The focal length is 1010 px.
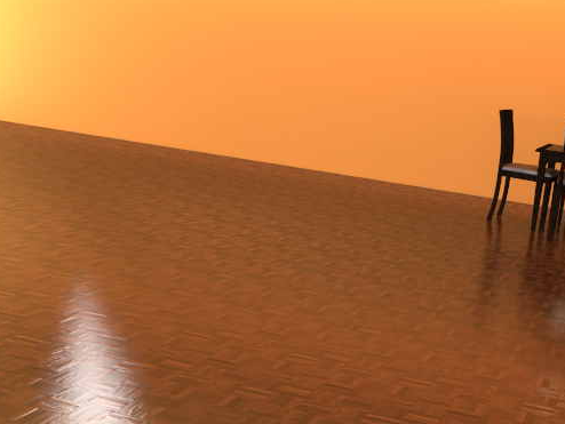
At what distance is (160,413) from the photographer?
2.98 m

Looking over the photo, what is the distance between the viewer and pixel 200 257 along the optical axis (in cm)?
504

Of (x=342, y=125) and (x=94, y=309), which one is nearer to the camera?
(x=94, y=309)

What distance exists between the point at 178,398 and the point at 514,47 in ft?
19.4

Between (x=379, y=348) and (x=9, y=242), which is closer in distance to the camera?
(x=379, y=348)

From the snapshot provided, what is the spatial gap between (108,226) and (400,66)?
385cm

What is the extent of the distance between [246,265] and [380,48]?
4.17 meters

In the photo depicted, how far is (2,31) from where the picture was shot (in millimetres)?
10031

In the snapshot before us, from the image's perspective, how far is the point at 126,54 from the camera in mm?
9569

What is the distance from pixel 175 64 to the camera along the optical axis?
9.39 metres

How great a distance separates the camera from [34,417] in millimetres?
2861

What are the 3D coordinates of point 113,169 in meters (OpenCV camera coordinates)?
(-1.25, -0.32, 7.69)

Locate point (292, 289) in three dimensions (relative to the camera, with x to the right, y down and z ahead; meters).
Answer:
(0.05, 0.35, 4.58)

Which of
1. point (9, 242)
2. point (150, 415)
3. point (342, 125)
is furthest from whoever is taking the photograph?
point (342, 125)

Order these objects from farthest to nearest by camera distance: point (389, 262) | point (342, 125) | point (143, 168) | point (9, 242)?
point (342, 125), point (143, 168), point (389, 262), point (9, 242)

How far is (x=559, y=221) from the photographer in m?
7.38

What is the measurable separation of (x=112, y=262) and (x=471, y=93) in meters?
4.52

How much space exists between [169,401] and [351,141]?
235 inches

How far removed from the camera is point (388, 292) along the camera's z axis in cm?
473

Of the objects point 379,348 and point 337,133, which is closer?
point 379,348

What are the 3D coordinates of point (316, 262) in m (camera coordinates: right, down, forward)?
(0.17, 0.26, 5.21)

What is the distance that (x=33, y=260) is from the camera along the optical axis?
4647 millimetres

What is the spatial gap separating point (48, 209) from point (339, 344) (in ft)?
8.53
